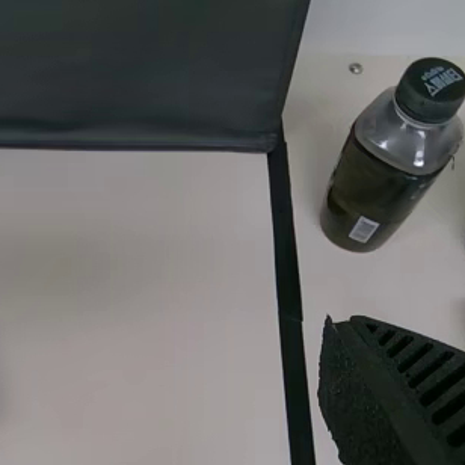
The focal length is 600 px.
Question: If the arm was aimed at the black strip but stopped at the bottle seen at [391, 162], on which side of its target did it miss, right or left?
Answer: Right.

Question: If you rotated the image a half turn, which side of the bottle seen at [391, 162] would the black strip be on, left or right?
Answer: Right.

